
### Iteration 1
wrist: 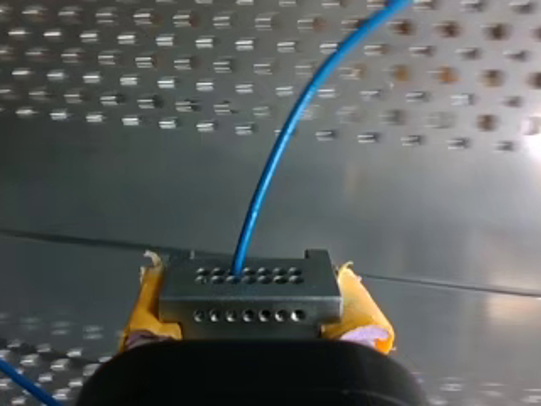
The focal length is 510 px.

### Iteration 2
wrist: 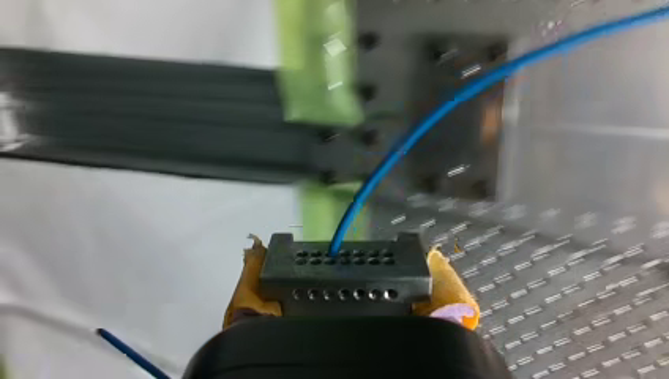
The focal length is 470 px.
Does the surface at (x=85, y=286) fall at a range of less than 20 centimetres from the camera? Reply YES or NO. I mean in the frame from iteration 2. NO
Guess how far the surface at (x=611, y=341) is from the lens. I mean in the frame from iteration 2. 30.3 centimetres
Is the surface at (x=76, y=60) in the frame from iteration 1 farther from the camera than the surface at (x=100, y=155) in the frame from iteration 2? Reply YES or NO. NO
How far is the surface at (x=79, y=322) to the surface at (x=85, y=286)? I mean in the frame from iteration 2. 4.7 centimetres
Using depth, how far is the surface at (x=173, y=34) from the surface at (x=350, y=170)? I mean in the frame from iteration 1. 10.9 centimetres
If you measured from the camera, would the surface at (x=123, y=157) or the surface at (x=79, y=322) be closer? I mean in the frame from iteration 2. the surface at (x=123, y=157)
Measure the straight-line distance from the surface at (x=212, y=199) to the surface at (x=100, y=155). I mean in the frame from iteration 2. 10.7 centimetres
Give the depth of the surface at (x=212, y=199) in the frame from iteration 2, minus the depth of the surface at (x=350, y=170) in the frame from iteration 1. 11.2 centimetres
